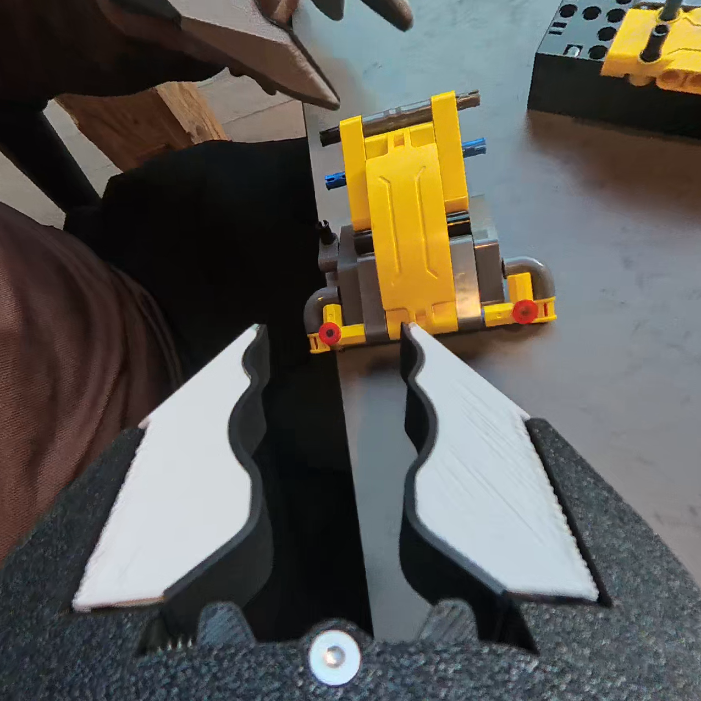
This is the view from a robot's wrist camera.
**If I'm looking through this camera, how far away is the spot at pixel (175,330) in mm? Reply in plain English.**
It's 336 mm away.

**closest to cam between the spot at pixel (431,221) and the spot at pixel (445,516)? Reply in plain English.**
It's the spot at pixel (445,516).

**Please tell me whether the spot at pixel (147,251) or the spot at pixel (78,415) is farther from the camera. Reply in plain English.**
The spot at pixel (147,251) sits farther back.

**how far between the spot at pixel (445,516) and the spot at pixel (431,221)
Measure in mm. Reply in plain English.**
~101 mm

